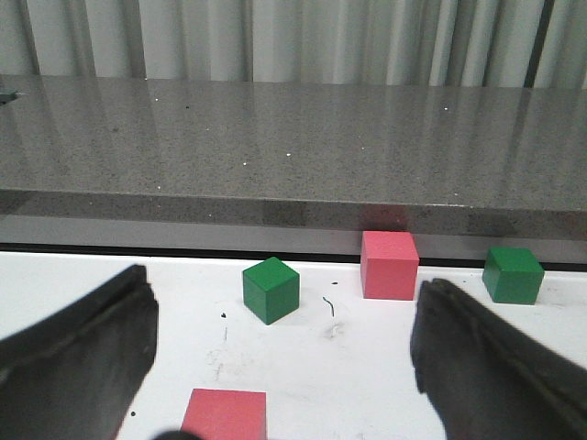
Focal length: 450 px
**depth check: the surface at (34, 51) vs the surface at (282, 178), which is farther**
surface at (34, 51)

**closer one? the surface at (293, 188) / the surface at (271, 85)**
surface at (293, 188)

**Of the surface at (478, 247) and the surface at (5, 159), which sits deeper in the scene?**
surface at (5, 159)

**what's the real distance the surface at (34, 51) to the surface at (293, 188)
Measure in cm. Just the number.**
97.2

**Please compute the straight-line distance between the surface at (546, 290) and the surface at (271, 85). Measure in cm. Just the number.**
76.0

